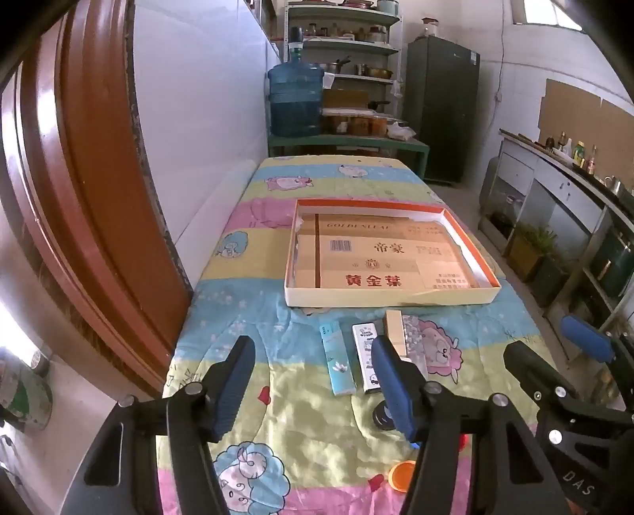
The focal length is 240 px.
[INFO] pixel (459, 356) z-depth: 23.4 centimeters
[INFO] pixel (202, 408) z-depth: 6.5 centimeters
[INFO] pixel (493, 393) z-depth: 19.4 centimeters
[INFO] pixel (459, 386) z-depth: 20.7 centimeters
